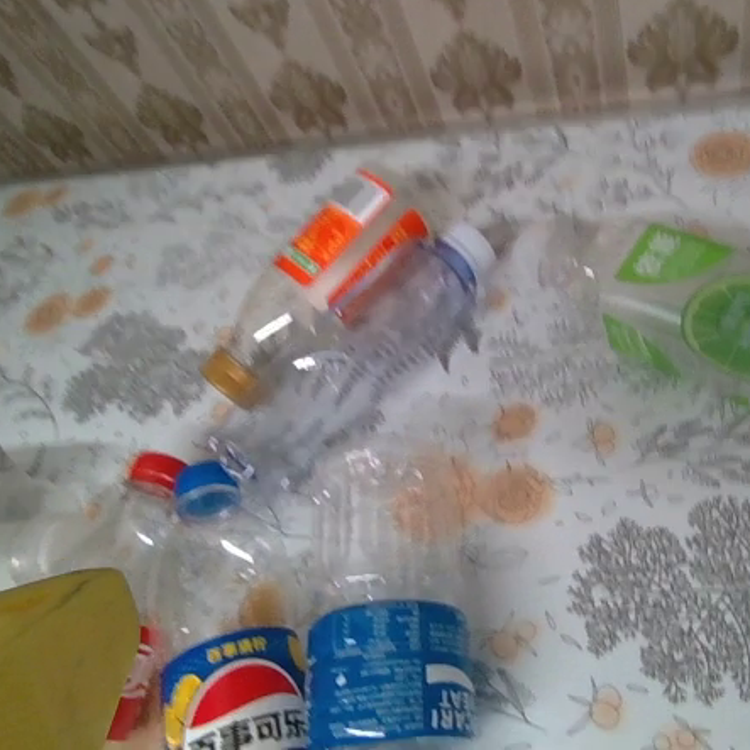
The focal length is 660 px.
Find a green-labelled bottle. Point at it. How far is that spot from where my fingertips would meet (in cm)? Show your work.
Where the fingertips would meet: pixel (463, 595), depth ≈ 9.3 cm
Green-labelled bottle: pixel (696, 314), depth ≈ 28.0 cm
Ahead = object depth - fingertip depth = 28.0 - 9.3 = 18.7 cm
Right of the fingertips ≈ 10.1 cm
Down from the fingertips ≈ -4.8 cm
Distance = √(ahead² + right² + down²) = √(18.7² + 10.1² + (-4.8)²) = 21.8 cm
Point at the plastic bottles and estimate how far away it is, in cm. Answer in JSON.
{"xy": [358, 251], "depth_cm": 36.8}
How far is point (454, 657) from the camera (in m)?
0.24
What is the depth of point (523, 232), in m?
0.41
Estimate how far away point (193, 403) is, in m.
0.41
